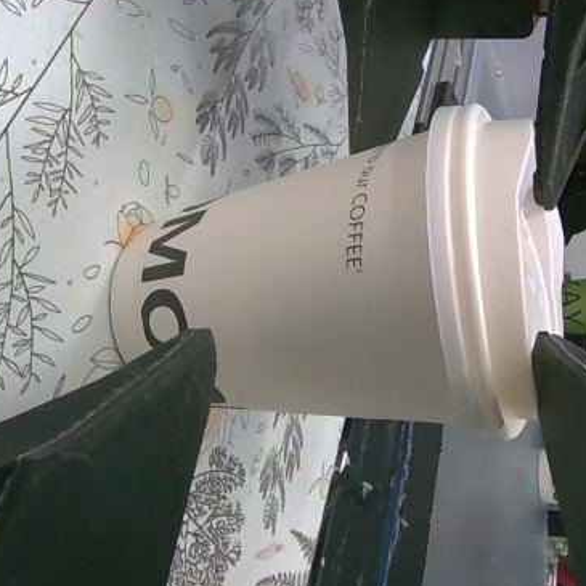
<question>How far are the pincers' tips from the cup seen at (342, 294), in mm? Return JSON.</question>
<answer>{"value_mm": 15}</answer>
